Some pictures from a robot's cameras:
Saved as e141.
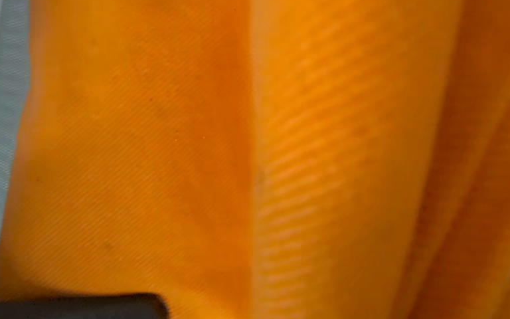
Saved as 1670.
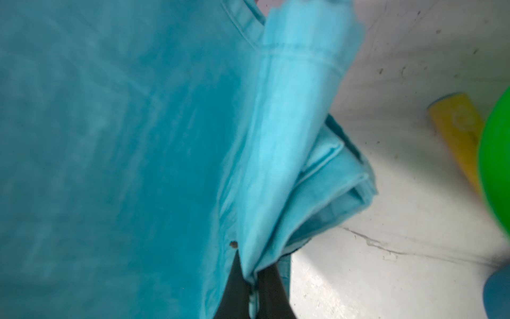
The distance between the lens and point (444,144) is 6 inches.
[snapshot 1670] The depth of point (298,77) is 2 inches.
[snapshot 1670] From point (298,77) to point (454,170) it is 8 inches.
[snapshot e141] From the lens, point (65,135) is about 7 inches away.
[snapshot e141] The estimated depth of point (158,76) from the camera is 7 inches.
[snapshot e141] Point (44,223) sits 7 inches from the camera.
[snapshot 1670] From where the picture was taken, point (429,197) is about 6 inches away.
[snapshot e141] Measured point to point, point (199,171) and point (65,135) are 2 inches apart.
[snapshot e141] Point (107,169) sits 7 inches from the camera.
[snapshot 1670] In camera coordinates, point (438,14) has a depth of 7 inches.
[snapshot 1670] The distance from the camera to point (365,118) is 8 inches.
